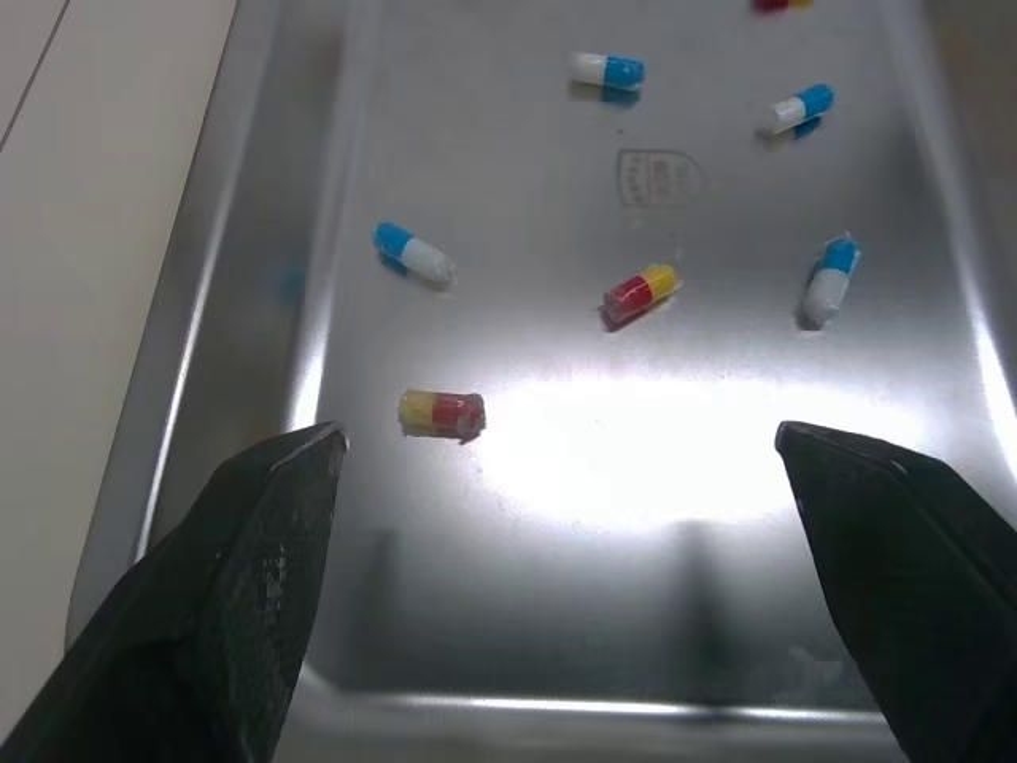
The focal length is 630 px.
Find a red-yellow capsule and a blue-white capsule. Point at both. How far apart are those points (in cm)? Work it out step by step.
Red-yellow capsule: at (440, 412), depth ≈ 14.0 cm
Blue-white capsule: at (412, 251), depth ≈ 15.5 cm
Difference in the image plane ≈ 4.0 cm
Depth difference = 15.5 - 14.0 = 1.5 cm
Straight-line distance = √(difference in the image plane² + depth difference²) = √(4.0² + 1.5²) = 4.3 cm
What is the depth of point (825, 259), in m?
0.150
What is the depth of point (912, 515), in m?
0.068
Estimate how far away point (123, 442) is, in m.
0.121
